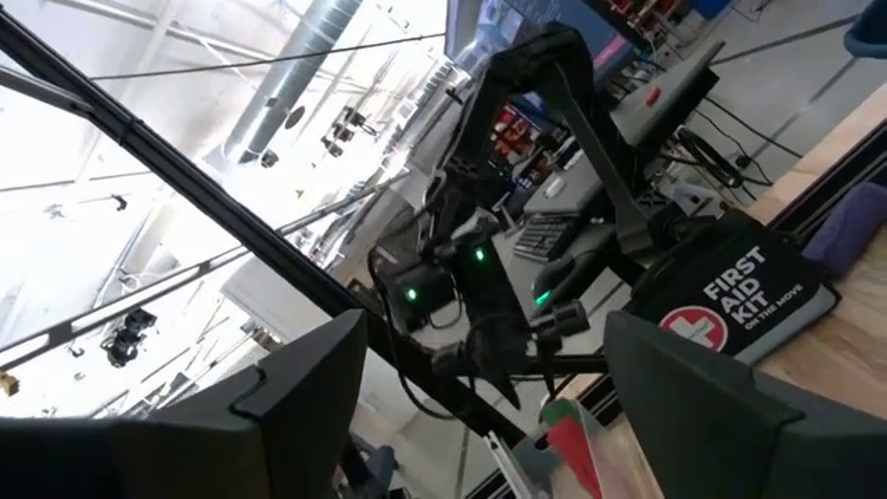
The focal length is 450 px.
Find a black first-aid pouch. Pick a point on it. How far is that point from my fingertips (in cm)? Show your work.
Where the fingertips would meet: pixel (486, 328), depth ≈ 10.9 cm
Black first-aid pouch: pixel (731, 290), depth ≈ 44.4 cm
Forward = object depth − fingertip depth = 44.4 − 10.9 = 33.5 cm
Right of the fingertips ≈ 27.8 cm
Down from the fingertips ≈ 2.0 cm
Total distance = √(forward² + right² + down²) = √(33.5² + 27.8² + 2.0²) = 43.6 cm
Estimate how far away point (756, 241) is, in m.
0.432
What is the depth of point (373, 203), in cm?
473.7
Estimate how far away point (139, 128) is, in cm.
59.9
